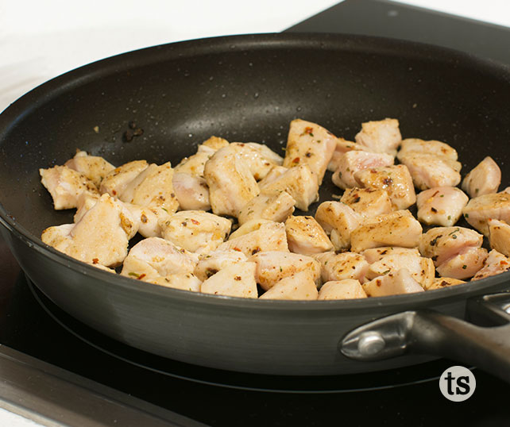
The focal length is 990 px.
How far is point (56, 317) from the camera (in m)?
0.471
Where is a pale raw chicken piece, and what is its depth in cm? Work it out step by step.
Location: (158, 259)
Edge pixels: (124, 259), (198, 258)
Apparent size = √((198 − 124)² + (259 − 258)²) = 74 px
Real size ≈ 3.7 cm
Distance from the camera = focal length × real size / apparent size = 990 × 3.7 / 74 = 49.5 cm
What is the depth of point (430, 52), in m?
0.619
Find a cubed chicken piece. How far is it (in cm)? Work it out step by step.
Location: (195, 230)
Edge pixels: (161, 228), (229, 232)
Apparent size = √((229 − 161)² + (232 − 228)²) = 68 px
Real size ≈ 3.6 cm
Distance from the camera = focal length × real size / apparent size = 990 × 3.6 / 68 = 52.4 cm
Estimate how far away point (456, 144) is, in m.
0.614
